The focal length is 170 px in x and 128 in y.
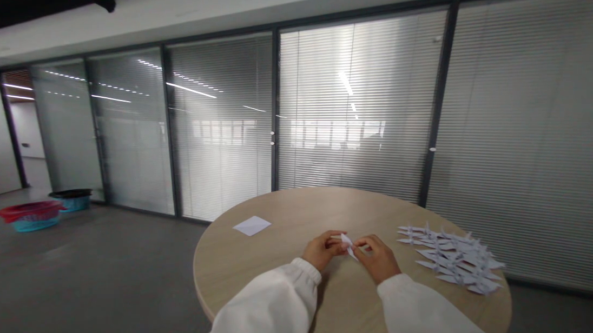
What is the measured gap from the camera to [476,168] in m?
0.969

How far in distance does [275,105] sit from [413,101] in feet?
3.153

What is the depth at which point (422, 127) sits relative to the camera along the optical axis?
1000 mm

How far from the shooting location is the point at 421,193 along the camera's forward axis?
1.104 metres

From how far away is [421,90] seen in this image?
3.253 ft

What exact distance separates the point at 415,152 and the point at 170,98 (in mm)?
2232

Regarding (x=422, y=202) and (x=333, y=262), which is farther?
(x=422, y=202)

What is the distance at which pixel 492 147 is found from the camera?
937 millimetres

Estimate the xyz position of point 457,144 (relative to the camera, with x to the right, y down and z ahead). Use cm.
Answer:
(101.1, -18.3, 96.4)

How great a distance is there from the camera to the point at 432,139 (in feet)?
3.252

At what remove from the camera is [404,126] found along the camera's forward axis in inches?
43.65

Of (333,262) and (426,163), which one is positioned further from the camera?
(426,163)

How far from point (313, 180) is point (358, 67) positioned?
3.785 ft

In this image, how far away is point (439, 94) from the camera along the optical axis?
3.057 ft

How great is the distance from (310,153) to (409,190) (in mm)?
799

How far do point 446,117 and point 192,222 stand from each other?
2780 mm

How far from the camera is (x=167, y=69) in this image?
169.1 cm

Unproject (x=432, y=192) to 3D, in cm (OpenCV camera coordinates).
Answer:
(90.9, 22.9, 107.5)

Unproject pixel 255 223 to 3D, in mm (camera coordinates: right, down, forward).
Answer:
(-137, 254, 630)

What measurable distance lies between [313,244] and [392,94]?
1.318 m
